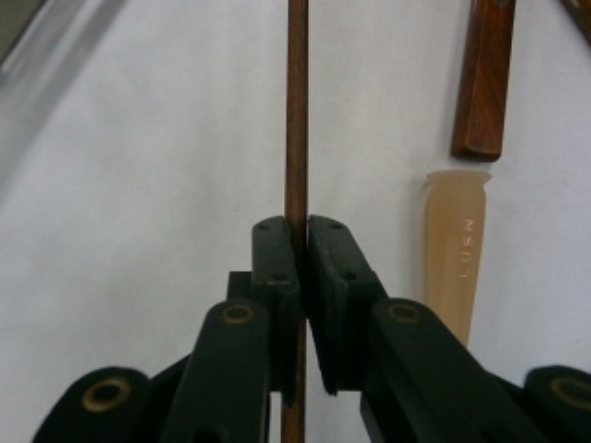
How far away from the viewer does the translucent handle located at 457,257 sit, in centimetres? 13.8
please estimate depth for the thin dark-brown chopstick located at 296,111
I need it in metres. 0.094
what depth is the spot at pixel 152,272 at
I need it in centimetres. 13.9
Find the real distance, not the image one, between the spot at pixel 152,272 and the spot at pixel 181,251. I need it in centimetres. 1.3
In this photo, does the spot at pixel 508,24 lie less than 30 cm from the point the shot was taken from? Yes
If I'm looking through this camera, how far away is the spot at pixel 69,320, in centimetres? 13.4
